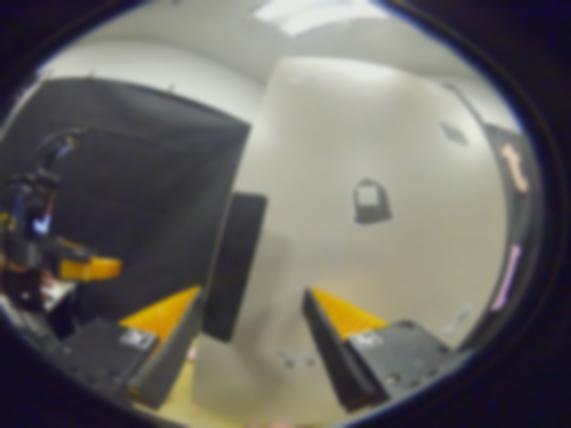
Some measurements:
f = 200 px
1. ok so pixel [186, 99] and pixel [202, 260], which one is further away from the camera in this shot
Pixel [186, 99]
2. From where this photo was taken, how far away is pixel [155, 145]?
89.4 cm
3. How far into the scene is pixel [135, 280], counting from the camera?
63.7 cm
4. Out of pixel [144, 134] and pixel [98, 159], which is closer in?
Pixel [98, 159]
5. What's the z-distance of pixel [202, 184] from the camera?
85.4 cm
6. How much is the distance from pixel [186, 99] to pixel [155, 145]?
44.8 cm
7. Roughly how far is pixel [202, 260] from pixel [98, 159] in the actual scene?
92.0 cm
